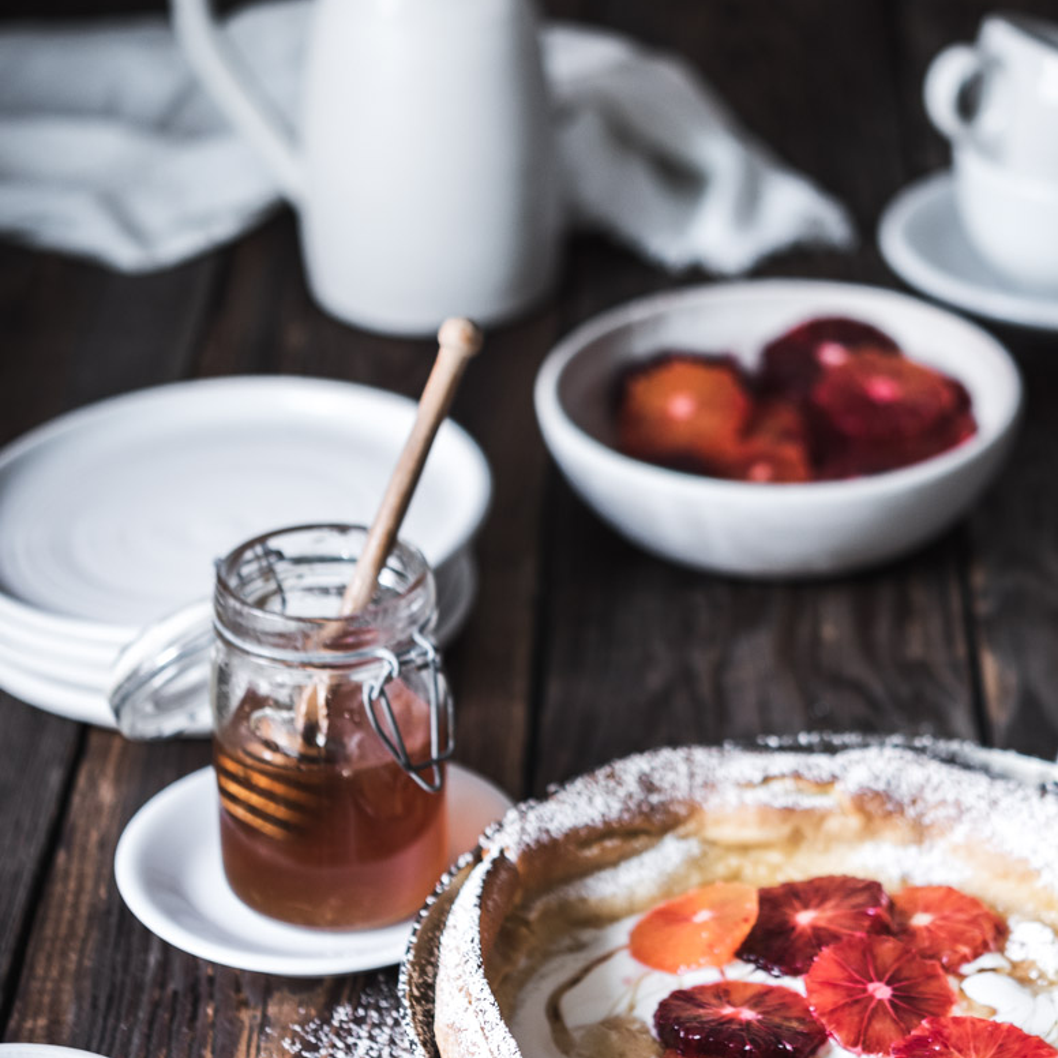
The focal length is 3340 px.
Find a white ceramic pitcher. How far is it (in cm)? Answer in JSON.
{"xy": [396, 122], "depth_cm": 128.7}
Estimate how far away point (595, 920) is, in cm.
96.7
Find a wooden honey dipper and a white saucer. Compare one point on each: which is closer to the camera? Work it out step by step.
Wooden honey dipper: pixel (312, 700), depth ≈ 96.6 cm
White saucer: pixel (998, 299), depth ≈ 133.4 cm
Depths: 96.6 < 133.4
Closer: wooden honey dipper
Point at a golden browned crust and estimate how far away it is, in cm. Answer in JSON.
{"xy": [799, 841], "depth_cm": 99.5}
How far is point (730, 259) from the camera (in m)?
1.418
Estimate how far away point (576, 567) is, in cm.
120.9
